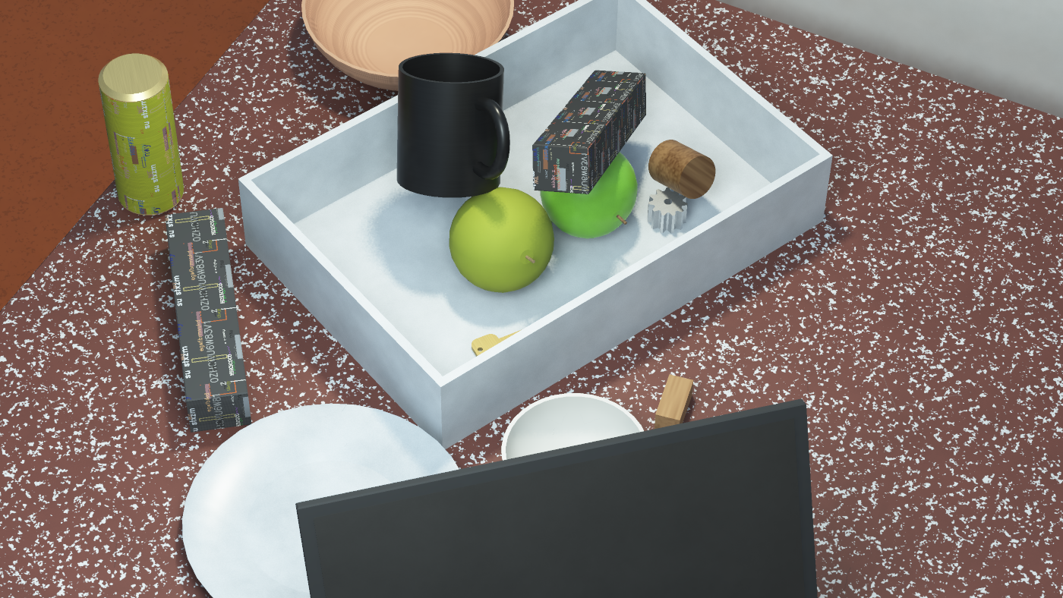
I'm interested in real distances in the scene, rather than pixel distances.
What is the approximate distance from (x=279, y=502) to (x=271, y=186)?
10.67 inches

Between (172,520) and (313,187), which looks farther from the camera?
(313,187)

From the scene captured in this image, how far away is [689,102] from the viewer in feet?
6.596

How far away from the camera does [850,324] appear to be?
187.2 centimetres

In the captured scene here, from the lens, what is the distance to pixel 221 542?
171.7 cm

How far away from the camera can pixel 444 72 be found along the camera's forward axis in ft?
6.157

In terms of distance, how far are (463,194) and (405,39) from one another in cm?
28.3

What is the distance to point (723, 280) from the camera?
189.9cm

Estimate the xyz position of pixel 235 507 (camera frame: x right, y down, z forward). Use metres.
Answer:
(-0.212, 0.150, 1.742)

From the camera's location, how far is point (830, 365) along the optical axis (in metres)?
1.845

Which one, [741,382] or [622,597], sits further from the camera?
[741,382]

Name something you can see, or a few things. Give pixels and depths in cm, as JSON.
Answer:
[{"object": "box", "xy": [589, 132], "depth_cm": 180.3}, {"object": "bowl", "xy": [401, 32], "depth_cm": 207.8}]

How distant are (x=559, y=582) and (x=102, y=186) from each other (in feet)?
5.443

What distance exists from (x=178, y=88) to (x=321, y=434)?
1.518m

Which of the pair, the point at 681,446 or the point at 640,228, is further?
the point at 640,228

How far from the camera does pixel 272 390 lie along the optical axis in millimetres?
1823

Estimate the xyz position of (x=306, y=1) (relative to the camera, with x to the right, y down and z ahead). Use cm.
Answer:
(-18.8, -24.9, 203.1)

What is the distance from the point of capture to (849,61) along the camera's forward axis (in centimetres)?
206.7
